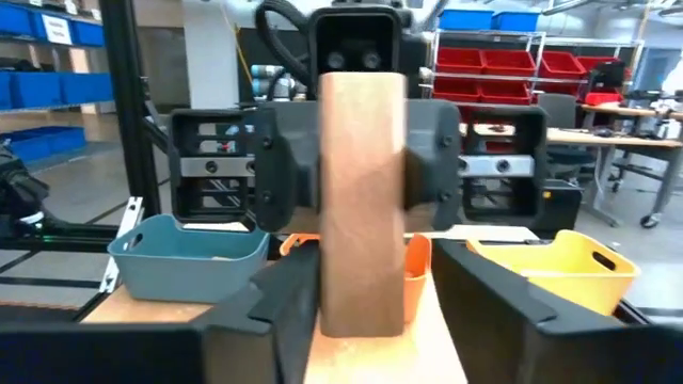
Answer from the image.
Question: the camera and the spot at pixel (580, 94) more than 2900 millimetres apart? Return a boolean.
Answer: True

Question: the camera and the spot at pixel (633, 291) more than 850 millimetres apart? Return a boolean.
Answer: True

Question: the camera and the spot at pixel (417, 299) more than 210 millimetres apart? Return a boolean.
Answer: True

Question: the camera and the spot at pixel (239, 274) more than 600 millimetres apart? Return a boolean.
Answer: False

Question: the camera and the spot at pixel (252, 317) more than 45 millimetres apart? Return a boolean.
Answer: True

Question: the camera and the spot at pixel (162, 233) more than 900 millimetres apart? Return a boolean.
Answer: False

